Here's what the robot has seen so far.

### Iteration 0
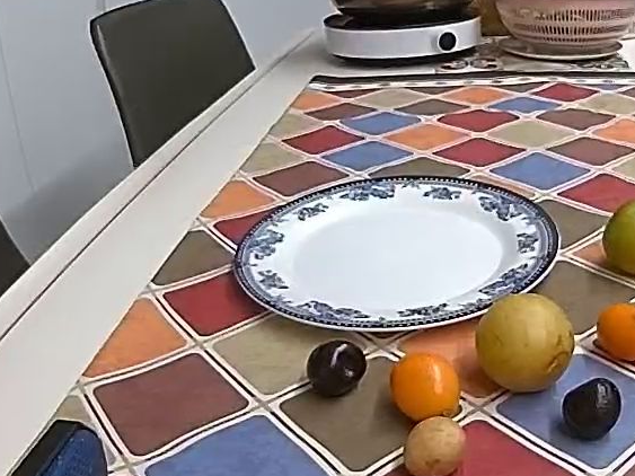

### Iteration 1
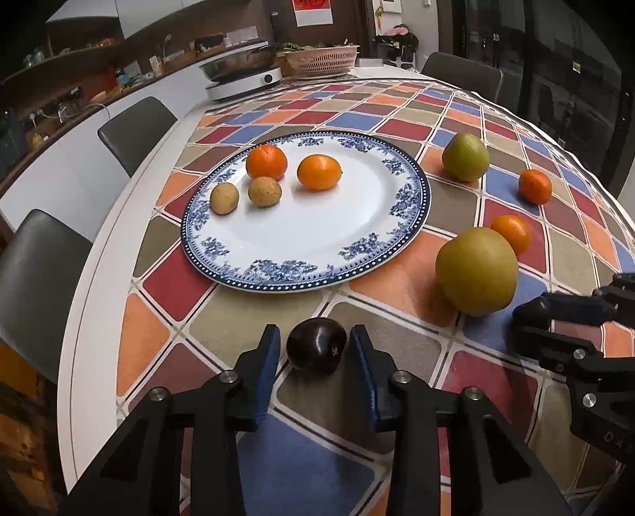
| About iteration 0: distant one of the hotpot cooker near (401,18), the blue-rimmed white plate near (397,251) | The hotpot cooker. |
